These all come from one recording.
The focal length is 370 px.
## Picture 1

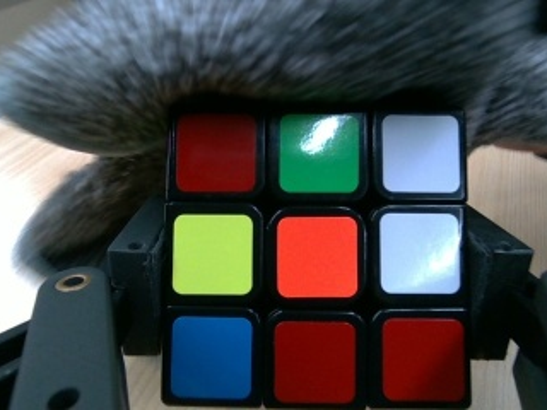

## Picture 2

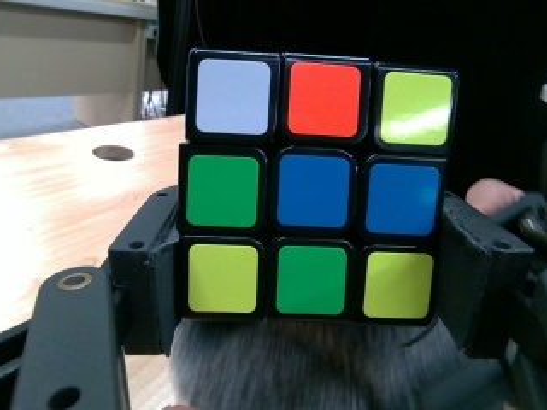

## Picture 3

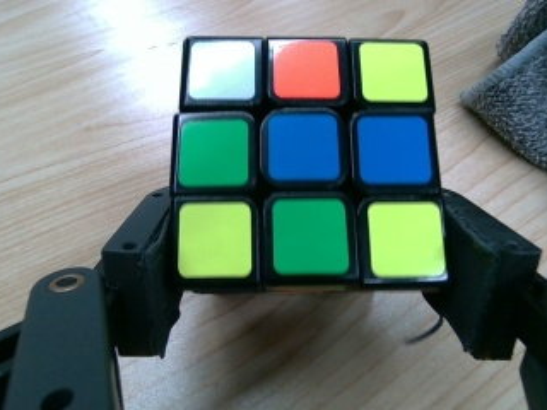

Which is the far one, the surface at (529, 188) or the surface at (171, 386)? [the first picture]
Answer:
the surface at (529, 188)
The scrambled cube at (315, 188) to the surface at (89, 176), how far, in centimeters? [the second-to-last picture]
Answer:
around 37.2 centimetres
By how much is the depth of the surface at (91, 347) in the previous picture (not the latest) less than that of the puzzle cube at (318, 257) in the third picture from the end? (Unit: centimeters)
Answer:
2.5 centimetres
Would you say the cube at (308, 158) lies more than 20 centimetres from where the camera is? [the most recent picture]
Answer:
no
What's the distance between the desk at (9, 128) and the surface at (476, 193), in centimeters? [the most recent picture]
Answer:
around 20.7 centimetres
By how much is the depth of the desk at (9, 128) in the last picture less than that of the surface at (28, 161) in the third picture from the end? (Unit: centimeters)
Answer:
19.7 centimetres
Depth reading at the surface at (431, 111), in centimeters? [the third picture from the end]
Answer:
around 8.0 centimetres
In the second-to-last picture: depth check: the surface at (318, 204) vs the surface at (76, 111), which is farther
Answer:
the surface at (76, 111)
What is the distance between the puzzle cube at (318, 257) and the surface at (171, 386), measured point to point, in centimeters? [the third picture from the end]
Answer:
around 4.2 centimetres
